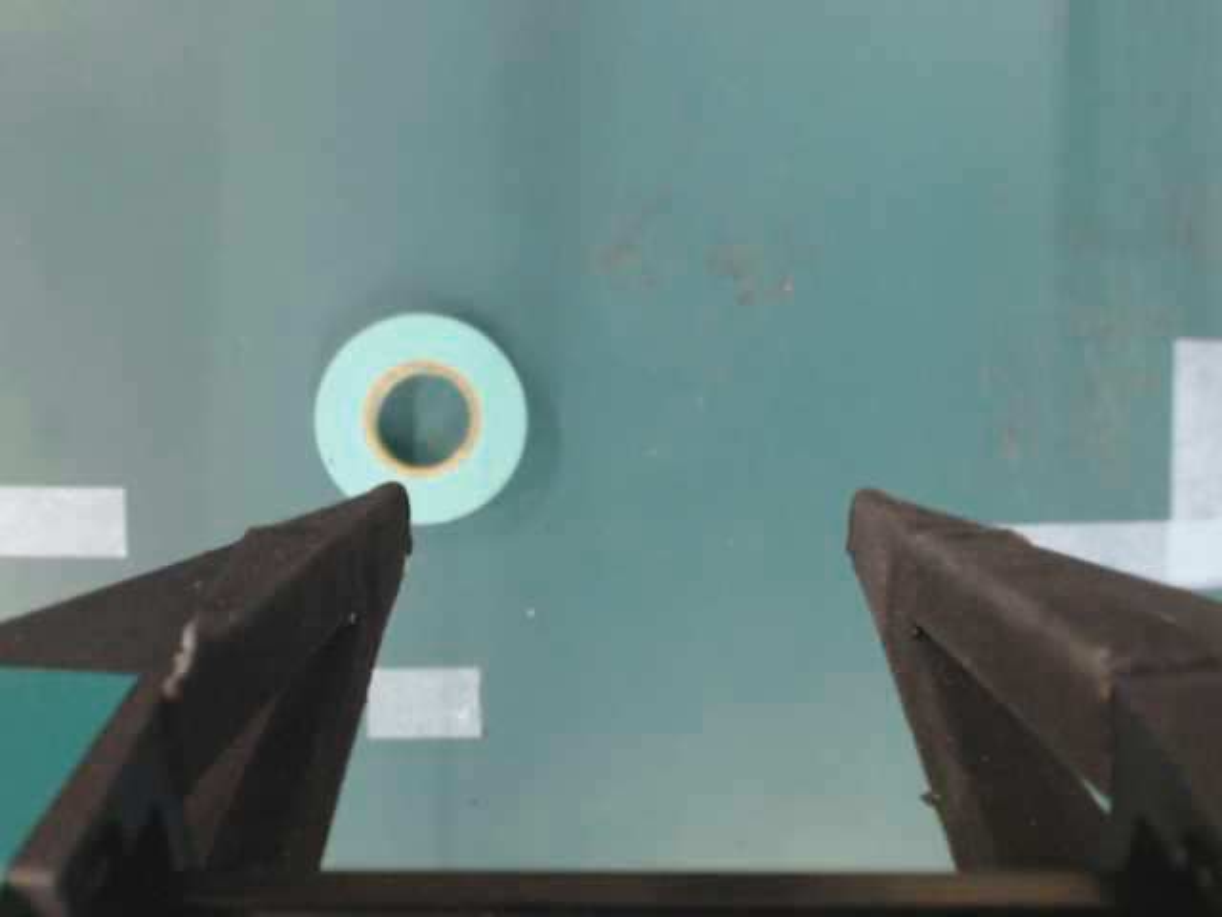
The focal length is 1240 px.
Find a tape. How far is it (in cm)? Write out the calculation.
Position in the image: (419, 339)
Opposite edges: (323, 373), (521, 457)
Size in pixels = sqrt((521 - 323)**2 + (457 - 373)**2) = 215 px
Physical size ~ 5.5 cm
Distance from the camera = focal length * physical size / size in pixels = 1240 * 5.5 / 215 = 31.7 cm
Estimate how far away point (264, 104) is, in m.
0.330
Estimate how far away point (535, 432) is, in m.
0.329
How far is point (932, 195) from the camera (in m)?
0.331
